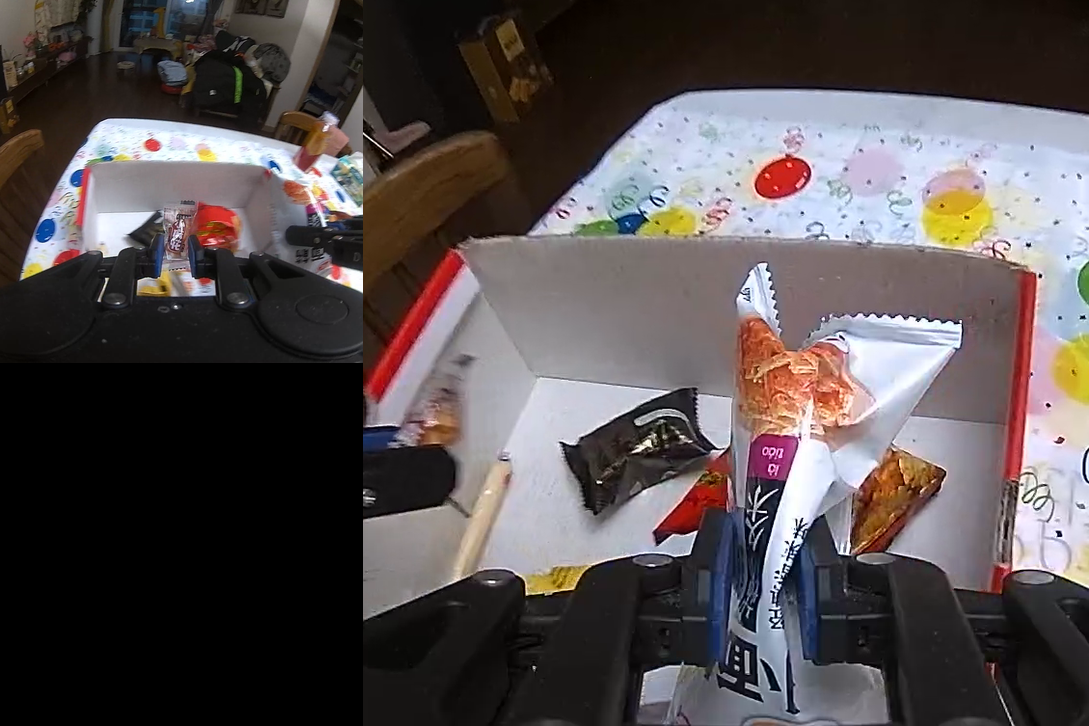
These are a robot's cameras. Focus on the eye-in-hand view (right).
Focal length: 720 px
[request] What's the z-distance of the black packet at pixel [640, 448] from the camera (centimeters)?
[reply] approximately 33.7cm
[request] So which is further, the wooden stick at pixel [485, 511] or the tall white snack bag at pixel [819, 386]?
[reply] the wooden stick
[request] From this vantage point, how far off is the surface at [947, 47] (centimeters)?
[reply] approximately 185.8cm
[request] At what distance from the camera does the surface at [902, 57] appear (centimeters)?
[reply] approximately 187.3cm
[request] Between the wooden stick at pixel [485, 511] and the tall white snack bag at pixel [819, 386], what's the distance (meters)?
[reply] approximately 0.281m
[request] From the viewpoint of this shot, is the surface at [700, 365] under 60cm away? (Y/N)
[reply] Y
